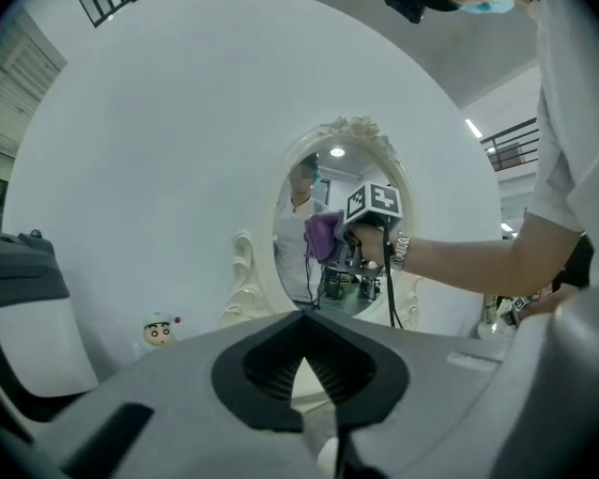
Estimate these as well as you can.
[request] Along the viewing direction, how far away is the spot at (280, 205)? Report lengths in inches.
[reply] 16.8
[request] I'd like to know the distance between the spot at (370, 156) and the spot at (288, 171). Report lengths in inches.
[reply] 12.6
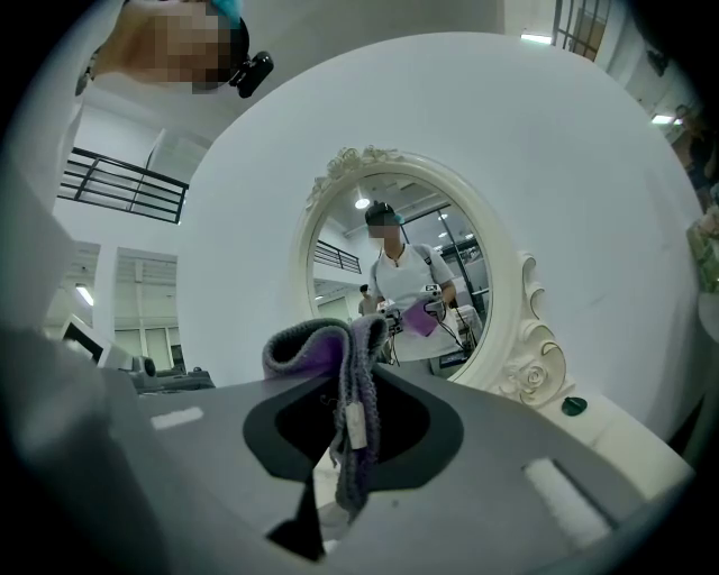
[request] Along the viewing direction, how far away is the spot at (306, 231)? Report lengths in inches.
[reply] 18.6
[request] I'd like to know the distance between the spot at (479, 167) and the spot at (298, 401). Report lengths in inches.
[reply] 19.2
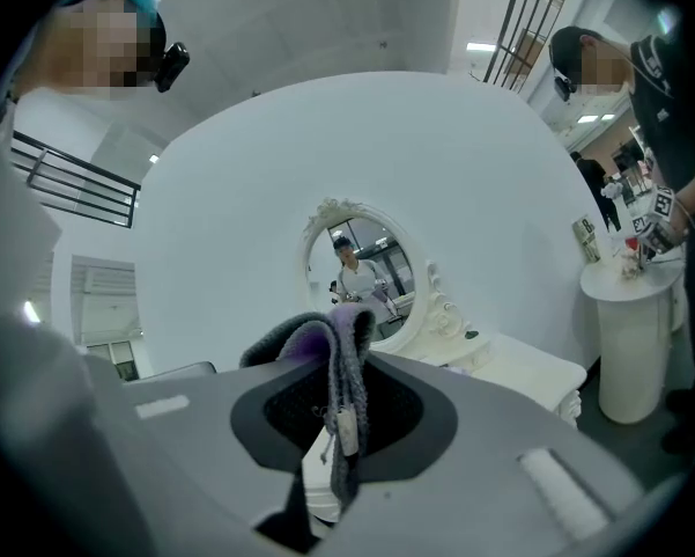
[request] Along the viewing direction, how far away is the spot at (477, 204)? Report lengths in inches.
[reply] 26.0
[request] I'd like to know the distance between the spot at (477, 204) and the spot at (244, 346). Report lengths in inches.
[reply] 53.5
